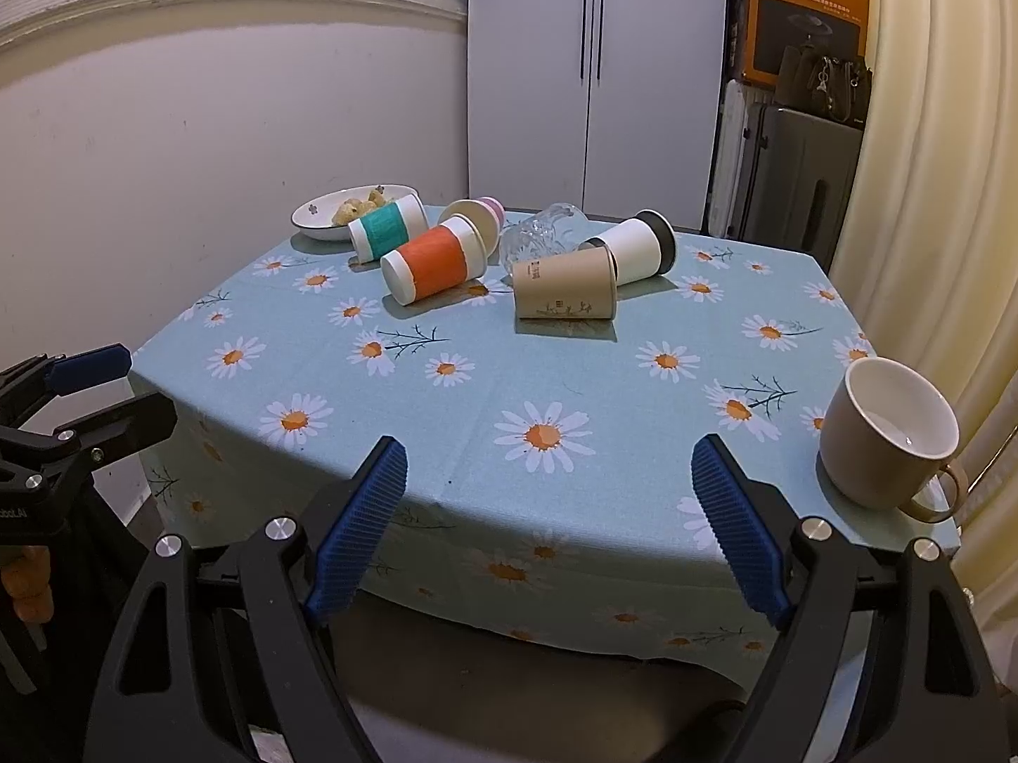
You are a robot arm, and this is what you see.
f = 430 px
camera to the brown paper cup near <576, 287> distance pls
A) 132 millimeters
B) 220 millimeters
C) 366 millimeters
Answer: C
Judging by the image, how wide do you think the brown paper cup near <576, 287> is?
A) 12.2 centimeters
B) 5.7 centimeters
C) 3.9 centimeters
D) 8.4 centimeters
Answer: B
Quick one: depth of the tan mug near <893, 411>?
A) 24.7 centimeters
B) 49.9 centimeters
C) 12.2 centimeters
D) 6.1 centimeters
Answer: A
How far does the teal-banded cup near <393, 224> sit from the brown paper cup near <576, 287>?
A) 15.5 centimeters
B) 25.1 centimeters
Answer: B
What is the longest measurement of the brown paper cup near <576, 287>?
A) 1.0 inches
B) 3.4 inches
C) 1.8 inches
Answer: B
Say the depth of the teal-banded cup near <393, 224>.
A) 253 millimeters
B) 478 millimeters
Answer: B
